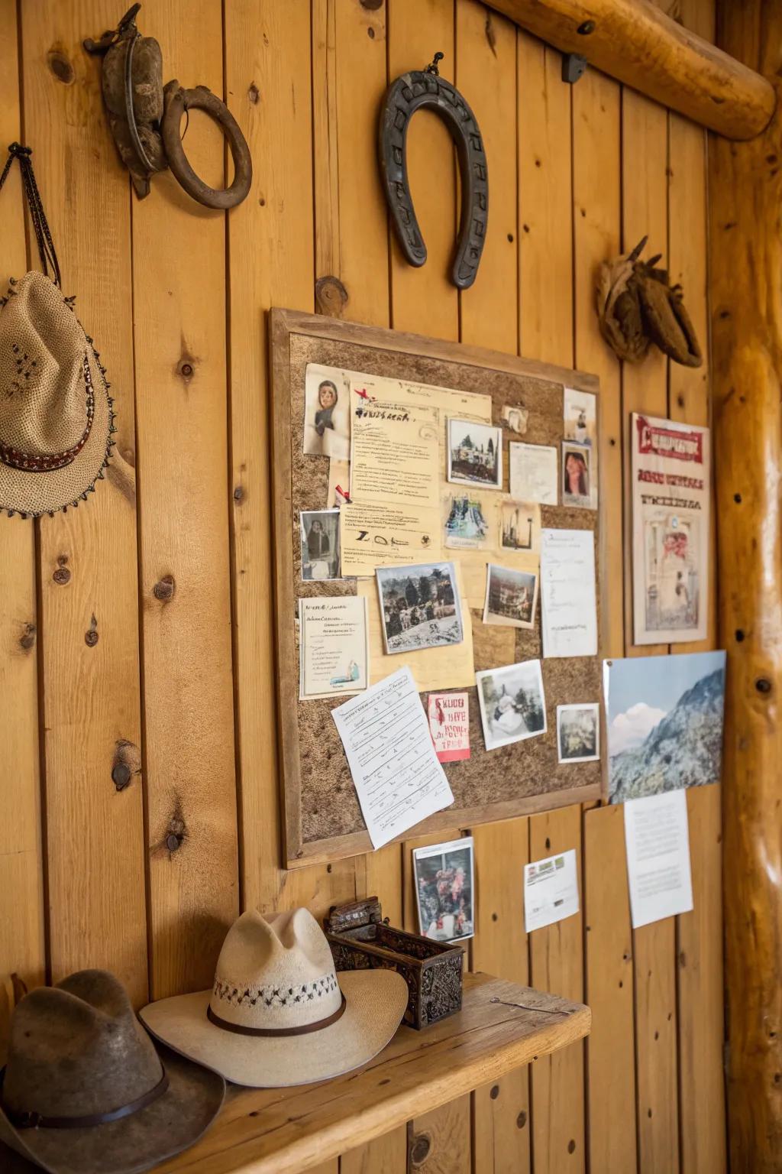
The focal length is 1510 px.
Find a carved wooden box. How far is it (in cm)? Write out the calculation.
Pixel: (399, 956)
Edges: (330, 910), (461, 1003)
Span in pixels = √((461 - 330)² + (1003 - 910)²) = 161 px
Real span ≈ 21.2 cm
Depth = focal length × real span / span in pixels = 1510 × 21.2 / 161 = 198.8 cm
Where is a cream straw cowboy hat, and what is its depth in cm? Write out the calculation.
Pixel: (282, 1007)
Edges: (140, 1016), (405, 1000)
Span in pixels = √((405 - 140)² + (1016 - 1000)²) = 265 px
Real span ≈ 32.2 cm
Depth = focal length × real span / span in pixels = 1510 × 32.2 / 265 = 183.5 cm
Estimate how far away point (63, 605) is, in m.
1.858
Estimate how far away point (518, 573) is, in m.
2.363
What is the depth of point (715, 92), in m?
2.631
